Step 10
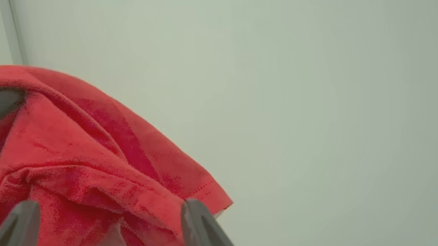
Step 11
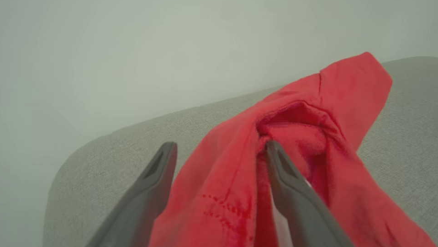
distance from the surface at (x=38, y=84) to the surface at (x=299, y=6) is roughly seventeen inches
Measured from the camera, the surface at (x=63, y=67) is thirteen inches away.
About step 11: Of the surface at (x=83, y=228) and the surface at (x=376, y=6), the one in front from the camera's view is the surface at (x=83, y=228).
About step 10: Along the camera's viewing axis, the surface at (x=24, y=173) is five inches out.
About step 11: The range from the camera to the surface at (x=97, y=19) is twelve inches.
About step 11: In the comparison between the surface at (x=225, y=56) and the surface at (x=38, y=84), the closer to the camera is the surface at (x=38, y=84).
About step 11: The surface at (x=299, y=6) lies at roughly sixteen inches from the camera.
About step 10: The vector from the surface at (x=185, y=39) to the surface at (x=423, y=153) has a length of fifteen inches.
